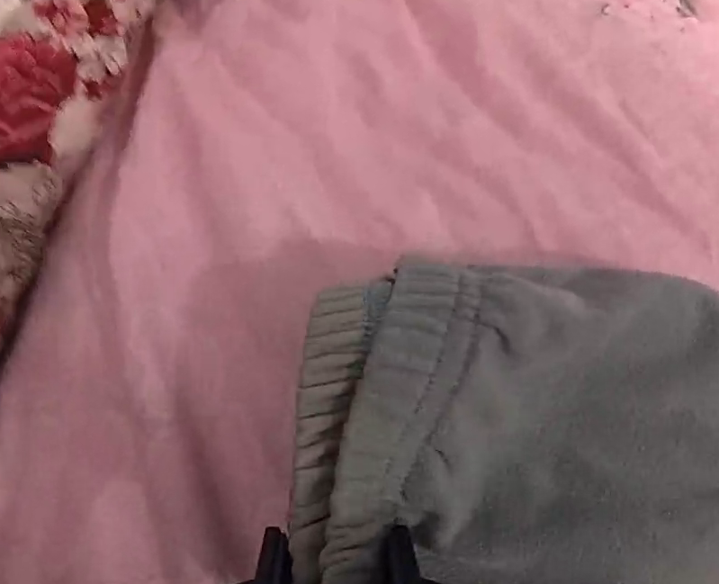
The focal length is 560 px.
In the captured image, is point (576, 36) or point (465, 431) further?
point (576, 36)

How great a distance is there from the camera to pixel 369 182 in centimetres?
18.9

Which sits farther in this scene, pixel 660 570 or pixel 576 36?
pixel 576 36

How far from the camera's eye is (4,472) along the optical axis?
17.7cm

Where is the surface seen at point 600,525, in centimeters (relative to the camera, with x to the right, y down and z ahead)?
(6.0, 5.5, 11.9)

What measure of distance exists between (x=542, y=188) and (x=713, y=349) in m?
0.076

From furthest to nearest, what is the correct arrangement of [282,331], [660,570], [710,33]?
[710,33] → [282,331] → [660,570]

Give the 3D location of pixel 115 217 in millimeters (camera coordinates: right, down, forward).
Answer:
(-97, -34, 209)

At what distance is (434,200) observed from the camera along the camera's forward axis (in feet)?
0.594

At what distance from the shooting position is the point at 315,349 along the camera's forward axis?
13.3 cm

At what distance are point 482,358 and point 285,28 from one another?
7.28 inches

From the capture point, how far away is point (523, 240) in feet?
0.556

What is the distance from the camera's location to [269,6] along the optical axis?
0.246m

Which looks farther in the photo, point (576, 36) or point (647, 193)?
point (576, 36)

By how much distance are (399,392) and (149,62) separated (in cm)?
22.0

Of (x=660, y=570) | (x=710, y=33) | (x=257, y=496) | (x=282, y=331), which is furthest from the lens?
(x=710, y=33)

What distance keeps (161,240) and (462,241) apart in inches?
4.21

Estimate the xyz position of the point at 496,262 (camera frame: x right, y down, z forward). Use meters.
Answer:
(0.042, -0.010, 0.168)

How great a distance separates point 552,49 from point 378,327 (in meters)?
0.151

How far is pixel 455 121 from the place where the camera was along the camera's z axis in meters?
0.193

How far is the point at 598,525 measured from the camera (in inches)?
4.68

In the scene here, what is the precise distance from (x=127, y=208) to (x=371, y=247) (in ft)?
0.336

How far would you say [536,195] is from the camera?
175mm
